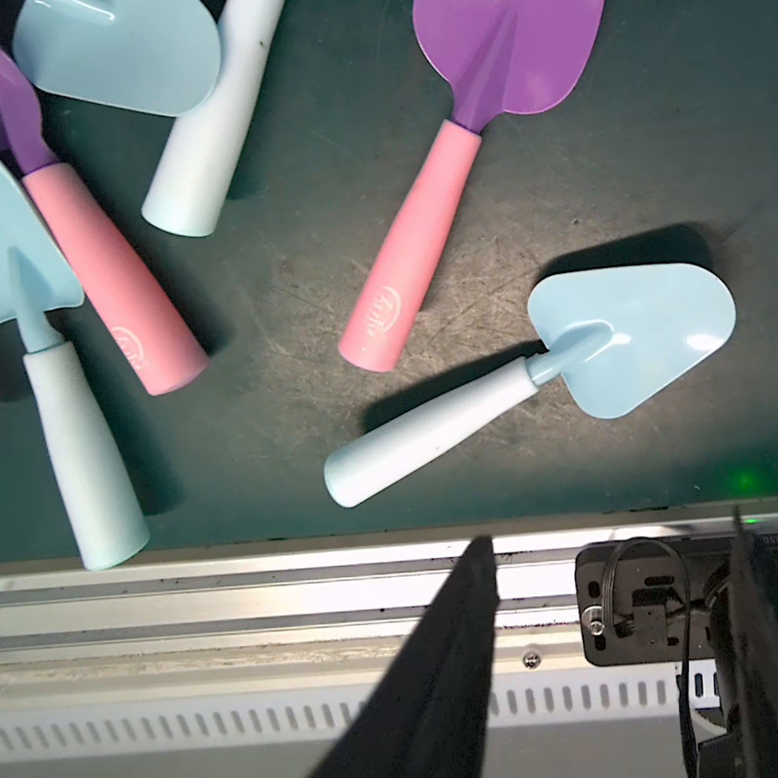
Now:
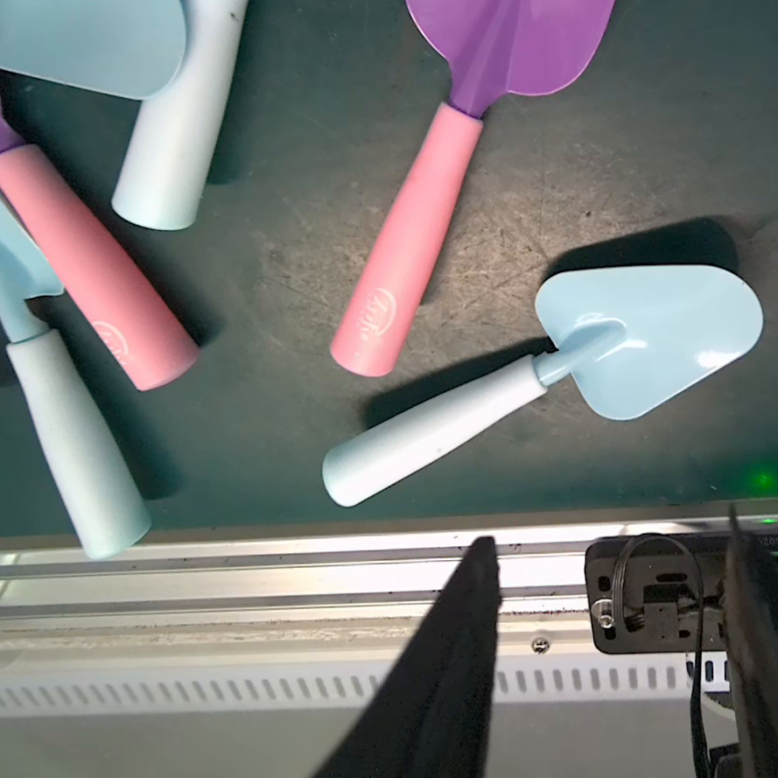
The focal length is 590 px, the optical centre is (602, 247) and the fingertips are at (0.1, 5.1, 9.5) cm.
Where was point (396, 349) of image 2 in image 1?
[398, 351]
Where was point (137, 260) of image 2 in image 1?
[155, 272]
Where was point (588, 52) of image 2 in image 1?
[575, 75]
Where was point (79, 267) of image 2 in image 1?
[101, 276]
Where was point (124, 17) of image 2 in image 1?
[164, 44]
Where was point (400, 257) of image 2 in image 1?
[404, 262]
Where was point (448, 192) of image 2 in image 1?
[449, 201]
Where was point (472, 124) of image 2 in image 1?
[472, 139]
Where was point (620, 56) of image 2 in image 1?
[604, 78]
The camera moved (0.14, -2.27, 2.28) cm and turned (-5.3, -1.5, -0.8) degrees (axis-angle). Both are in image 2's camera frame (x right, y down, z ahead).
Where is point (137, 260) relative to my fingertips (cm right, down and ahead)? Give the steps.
Match in image 1: (155, 272)
Lens distortion: small
Without the rotation = (155, 272) rotated by (5.3, 1.5, 0.8) degrees = (179, 211)
Shift in y = 211 − 260 = -49 px
Pixels from centre = 211 − 247 = -36 px
Depth = (focal length × move down − pixels from centre × move ahead) ÷ shift = (590 × (-2.27) − (-36) × 2.28) ÷ (-49) = (-1339.3 − (-82.08)) ÷ (-49) = -1257.22 ÷ (-49) = 25.7 cm
Right of the camera = (x − centre x) × depth ÷ focal length = (137 − 602) × 25.7 ÷ 590 = -20.3 cm
Down from the camera = (y − centre y) × depth ÷ focal length = (260 − 247) × 25.7 ÷ 590 = 0.6 cm
From the fingertips = (right, down, depth) − fingertips = (-20.3, 0.6, 25.7) − (0.1, 5.1, 9.5) = (-20.4, -4.5, 16.2) cm
Would closing now pinch that exact spot? no
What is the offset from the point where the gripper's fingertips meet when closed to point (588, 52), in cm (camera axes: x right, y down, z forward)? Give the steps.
Match in image 1: (575, 75)
Lens distortion: small
Without the rotation = (575, 75) rotated by (5.3, 1.5, 0.8) degrees = (593, 14)
Shift in y = 14 − 52 = -38 px
Pixels from centre = 14 − 247 = -233 px
Depth = (focal length × move down − pixels from centre × move ahead) ÷ shift = (590 × (-2.27) − (-233) × 2.28) ÷ (-38) = (-1339.3 − (-531.24)) ÷ (-38) = -808.06 ÷ (-38) = 21.3 cm
Right of the camera ≈ -0.5 cm
Down from the camera ≈ -6.5 cm
From the fingertips = (right, down, depth) − fingertips = (-0.5, -6.5, 21.3) − (0.1, 5.1, 9.5) = (-0.6, -11.6, 11.8) cm
Would closing now pinch that exact spot? no
